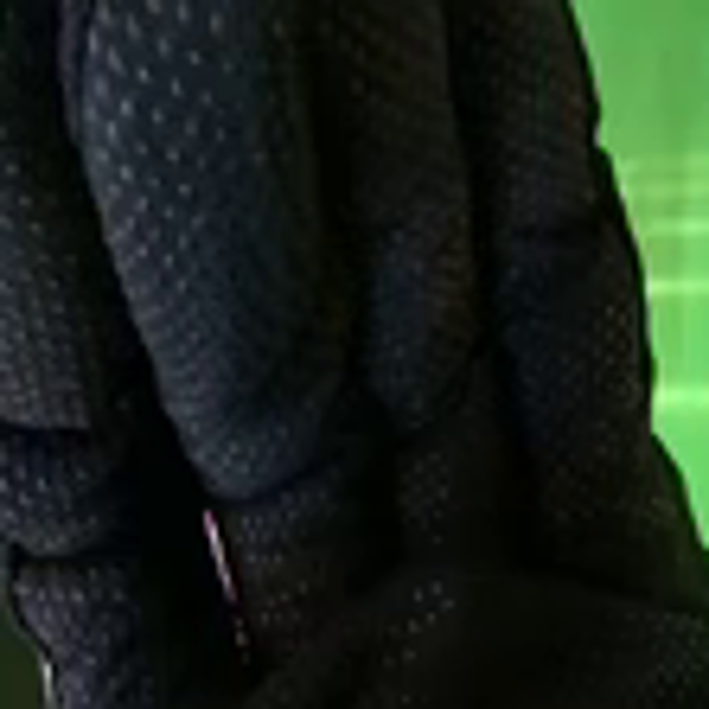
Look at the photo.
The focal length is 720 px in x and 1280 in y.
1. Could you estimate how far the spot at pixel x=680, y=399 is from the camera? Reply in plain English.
The spot at pixel x=680, y=399 lies at roughly 774 millimetres from the camera.
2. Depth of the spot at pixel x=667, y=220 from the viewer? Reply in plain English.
Relative to the camera, the spot at pixel x=667, y=220 sits at a depth of 789 millimetres.
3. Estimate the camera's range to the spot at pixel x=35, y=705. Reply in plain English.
The spot at pixel x=35, y=705 is at a depth of 790 millimetres.
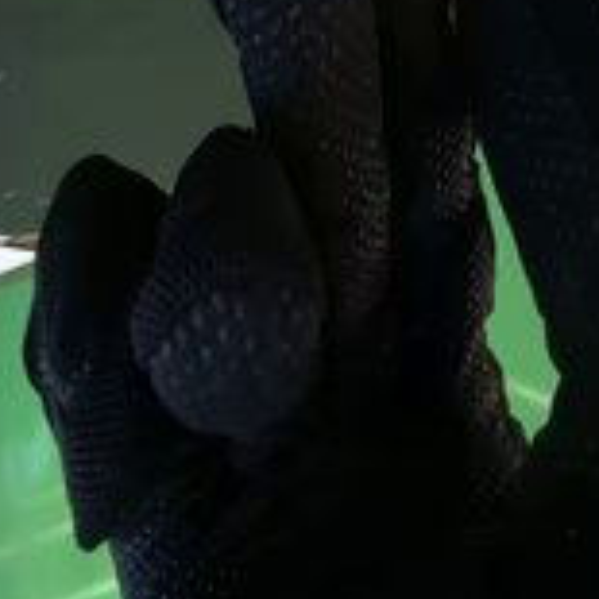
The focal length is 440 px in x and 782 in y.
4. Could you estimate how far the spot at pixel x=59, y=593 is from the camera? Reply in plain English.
The spot at pixel x=59, y=593 lies at roughly 825 millimetres from the camera.
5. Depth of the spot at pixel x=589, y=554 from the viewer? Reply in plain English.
Relative to the camera, the spot at pixel x=589, y=554 sits at a depth of 57 millimetres.
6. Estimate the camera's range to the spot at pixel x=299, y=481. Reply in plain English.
The spot at pixel x=299, y=481 is at a depth of 79 millimetres.
